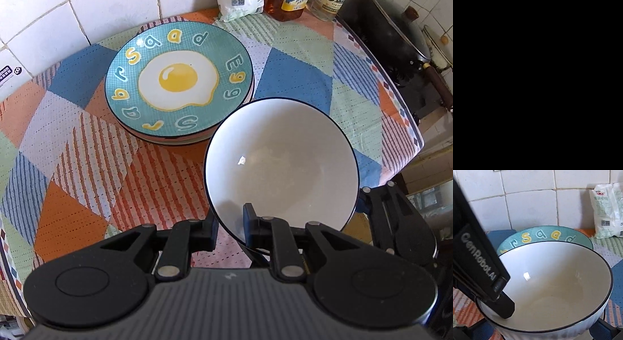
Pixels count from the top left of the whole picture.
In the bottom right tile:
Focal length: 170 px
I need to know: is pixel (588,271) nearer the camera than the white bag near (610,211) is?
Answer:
yep
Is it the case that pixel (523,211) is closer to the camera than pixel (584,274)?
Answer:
nope
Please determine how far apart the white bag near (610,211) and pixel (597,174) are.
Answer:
From the white bag near (610,211) to pixel (597,174) it is 11.0 centimeters.
